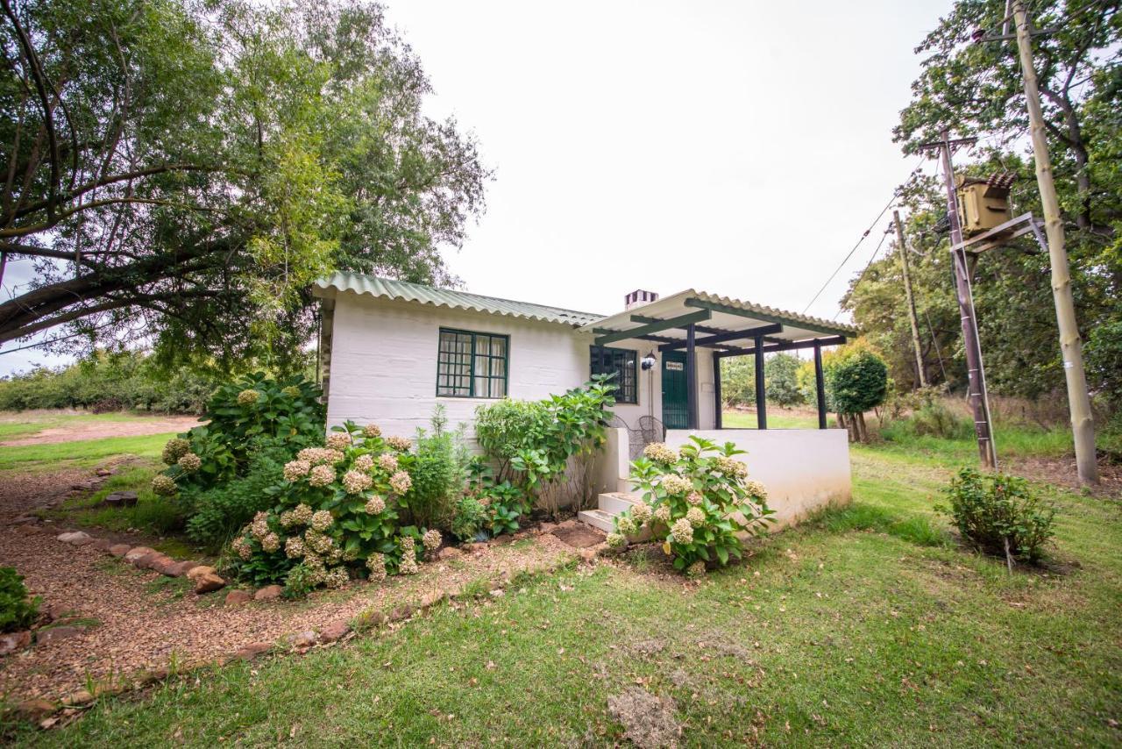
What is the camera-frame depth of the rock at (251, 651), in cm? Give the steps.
Edge pixels: (233, 657), (274, 643)
Actual size parallel to the image plane ~ 27.7 cm
Size in the image = sqrt((274 - 233)**2 + (657 - 643)**2) = 43 px
Focal length ~ 390 px
Depth = focal length * actual size / size in the image = 390 * 27.7 / 43 = 251.2 cm
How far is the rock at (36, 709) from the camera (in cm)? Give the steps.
Edge pixels: (16, 711), (56, 706)
Actual size parallel to the image plane ~ 19.9 cm
Size in the image = sqrt((56 - 16)**2 + (711 - 706)**2) = 40 px
Depth = focal length * actual size / size in the image = 390 * 19.9 / 40 = 194.0 cm
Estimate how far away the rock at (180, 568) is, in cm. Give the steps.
Edge pixels: (162, 566), (197, 566)
Actual size parallel to the image plane ~ 32.2 cm
Size in the image = 197 - 162 = 35 px
Depth = focal length * actual size / size in the image = 390 * 32.2 / 35 = 358.8 cm
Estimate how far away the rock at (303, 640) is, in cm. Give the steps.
Edge pixels: (286, 642), (318, 634)
Actual size parallel to the image plane ~ 22.4 cm
Size in the image = sqrt((318 - 286)**2 + (642 - 634)**2) = 33 px
Depth = focal length * actual size / size in the image = 390 * 22.4 / 33 = 264.7 cm
